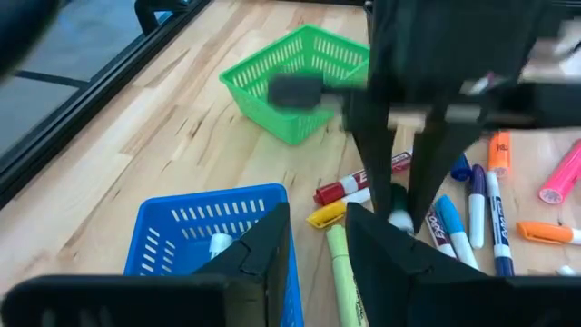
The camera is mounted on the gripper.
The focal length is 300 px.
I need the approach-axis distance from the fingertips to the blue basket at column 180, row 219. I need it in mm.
Close to 118 mm.
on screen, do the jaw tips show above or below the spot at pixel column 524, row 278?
The jaw tips appear above the spot at pixel column 524, row 278 in the picture.
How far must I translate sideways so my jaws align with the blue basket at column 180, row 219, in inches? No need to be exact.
It's 4 in to the left.
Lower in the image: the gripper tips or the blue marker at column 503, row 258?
The blue marker at column 503, row 258 is lower in the image.
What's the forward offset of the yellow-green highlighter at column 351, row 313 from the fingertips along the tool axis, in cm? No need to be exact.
About 6 cm along the axis.
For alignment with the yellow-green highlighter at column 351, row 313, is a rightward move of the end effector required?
yes
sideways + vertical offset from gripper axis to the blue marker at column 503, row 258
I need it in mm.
To line the gripper up with the blue marker at column 503, row 258 in its own frame, it should move 157 mm to the right and 92 mm down.
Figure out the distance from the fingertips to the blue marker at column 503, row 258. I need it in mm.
206 mm.
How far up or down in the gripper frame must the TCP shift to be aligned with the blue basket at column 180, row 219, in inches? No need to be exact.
The up/down move of the end effector in its own frame that lines it up with the blue basket at column 180, row 219 is 3 in down.
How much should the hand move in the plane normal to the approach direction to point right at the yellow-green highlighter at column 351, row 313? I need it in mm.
Move 31 mm to the right and 113 mm down.
